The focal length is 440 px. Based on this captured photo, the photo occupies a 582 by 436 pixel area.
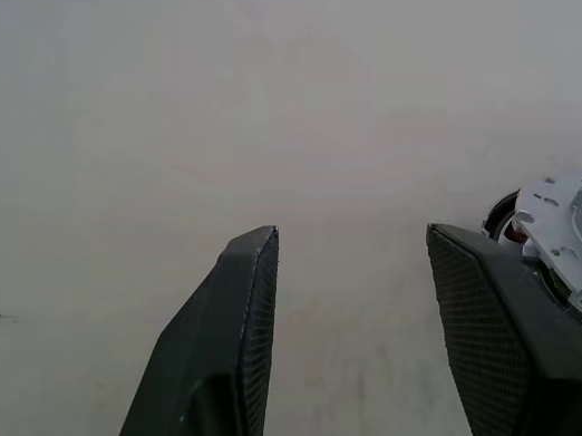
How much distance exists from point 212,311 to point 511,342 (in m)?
0.044

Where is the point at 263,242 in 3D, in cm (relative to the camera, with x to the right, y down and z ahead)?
(-0.5, 0.5, 8.6)

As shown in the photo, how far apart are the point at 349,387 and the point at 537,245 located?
85 mm

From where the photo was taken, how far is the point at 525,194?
0.176 m

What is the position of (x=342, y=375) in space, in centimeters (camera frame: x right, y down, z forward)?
(1.8, 5.5, 15.5)

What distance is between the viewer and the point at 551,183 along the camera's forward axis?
0.592ft

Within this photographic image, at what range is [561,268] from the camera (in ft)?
0.488

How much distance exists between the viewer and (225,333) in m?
0.064

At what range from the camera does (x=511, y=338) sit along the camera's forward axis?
0.062 meters

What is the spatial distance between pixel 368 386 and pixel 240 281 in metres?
0.099

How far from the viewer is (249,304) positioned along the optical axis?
0.069 metres

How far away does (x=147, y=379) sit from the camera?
63 mm

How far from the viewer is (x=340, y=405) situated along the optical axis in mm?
148

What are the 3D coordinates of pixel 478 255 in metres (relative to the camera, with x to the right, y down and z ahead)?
(0.033, 0.007, 0.076)

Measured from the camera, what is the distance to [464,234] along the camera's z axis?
0.089 metres

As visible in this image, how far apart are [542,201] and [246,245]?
0.462ft

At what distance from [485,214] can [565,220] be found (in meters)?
0.047

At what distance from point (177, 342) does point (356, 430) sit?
0.323ft
